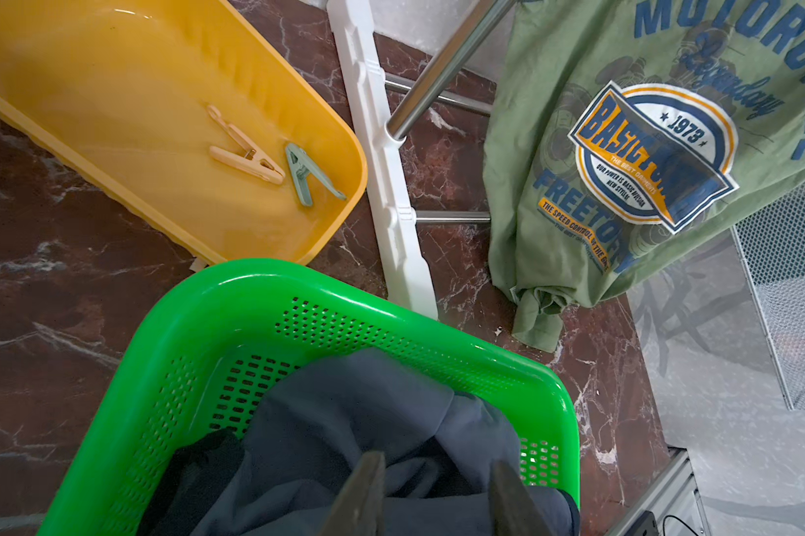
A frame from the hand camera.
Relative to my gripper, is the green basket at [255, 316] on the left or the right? left
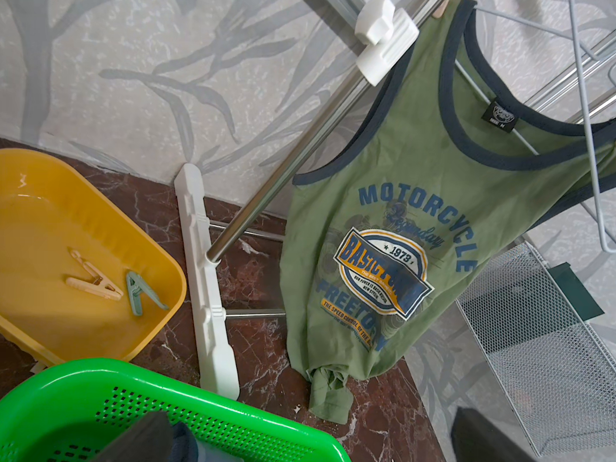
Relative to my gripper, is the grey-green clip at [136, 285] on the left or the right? left
